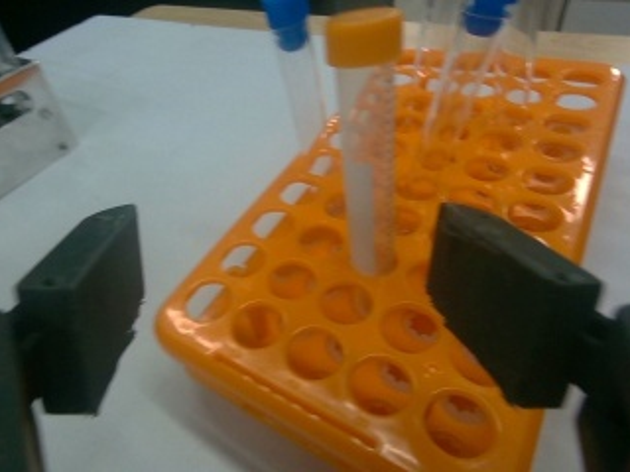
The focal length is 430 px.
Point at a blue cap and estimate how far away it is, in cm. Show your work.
Position in the image: (292, 36)
Endpoints: (268, 25), (306, 25)
Apparent span = 306 − 268 = 38 px
Physical span ≈ 1.4 cm
Depth = focal length × physical span ÷ apparent span = 430 × 1.4 ÷ 38 = 15.8 cm
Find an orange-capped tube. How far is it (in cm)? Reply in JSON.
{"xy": [361, 30], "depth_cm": 10.8}
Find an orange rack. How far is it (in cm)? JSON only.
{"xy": [317, 341], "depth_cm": 14.4}
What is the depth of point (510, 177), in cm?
17.8
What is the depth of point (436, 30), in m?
0.20
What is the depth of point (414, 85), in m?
0.24
